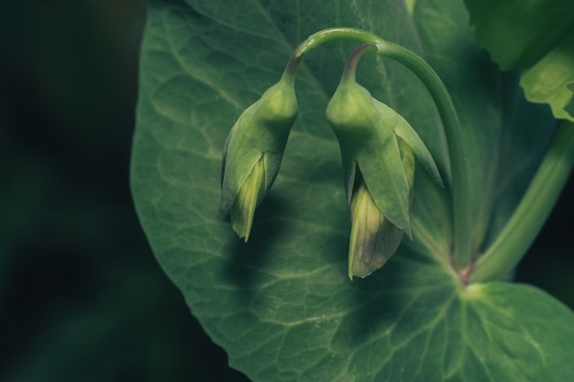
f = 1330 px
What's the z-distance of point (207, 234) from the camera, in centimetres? Close to 14.6 cm.
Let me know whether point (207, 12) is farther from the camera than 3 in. Yes.
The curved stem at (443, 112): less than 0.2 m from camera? Yes.
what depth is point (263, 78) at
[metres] Approximately 0.145 m.
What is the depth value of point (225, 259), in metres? Approximately 0.145 m.
